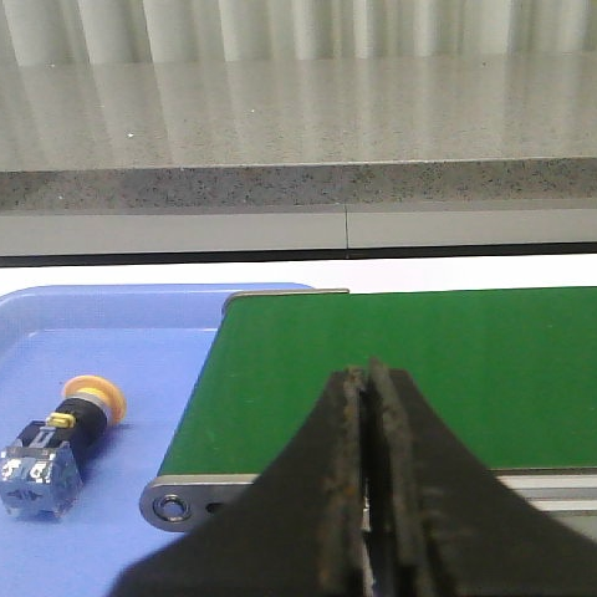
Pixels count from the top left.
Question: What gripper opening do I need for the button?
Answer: Around 3.7 centimeters.

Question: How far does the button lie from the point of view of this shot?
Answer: Around 32.5 centimeters.

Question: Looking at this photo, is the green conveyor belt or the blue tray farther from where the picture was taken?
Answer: The blue tray.

